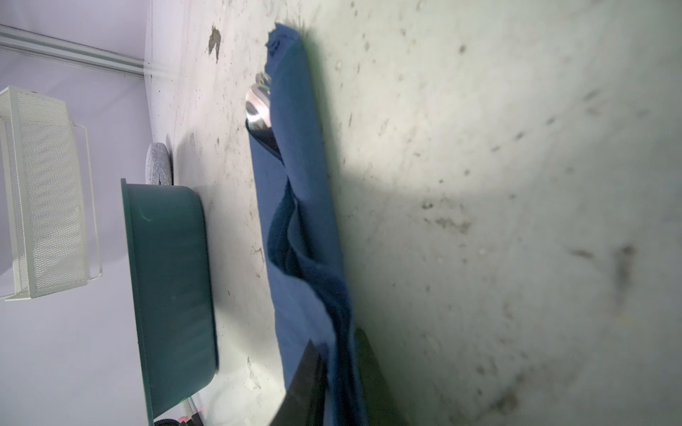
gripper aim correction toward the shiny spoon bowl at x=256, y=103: 3.7cm to the left / 7.7cm up.
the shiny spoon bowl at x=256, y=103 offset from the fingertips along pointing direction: 6.1cm.
